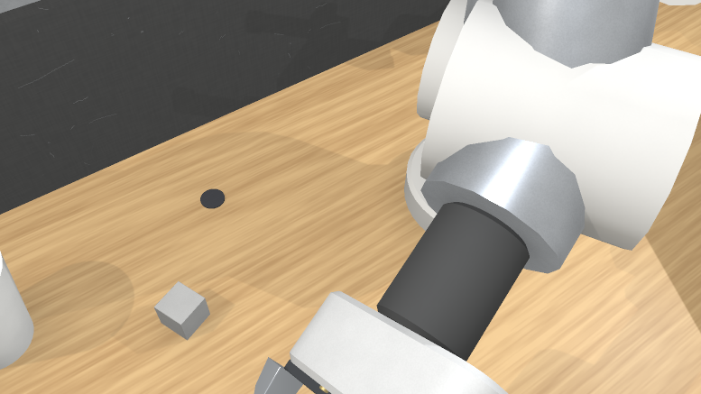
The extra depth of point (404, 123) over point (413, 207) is nine centimetres.
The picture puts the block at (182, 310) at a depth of fifty-two centimetres.
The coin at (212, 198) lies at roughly sixty-three centimetres from the camera.
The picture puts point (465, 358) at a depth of thirty centimetres.
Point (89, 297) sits fifty-six centimetres from the camera.
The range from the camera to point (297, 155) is sixty-seven centimetres.
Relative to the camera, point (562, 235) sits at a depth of thirty centimetres.
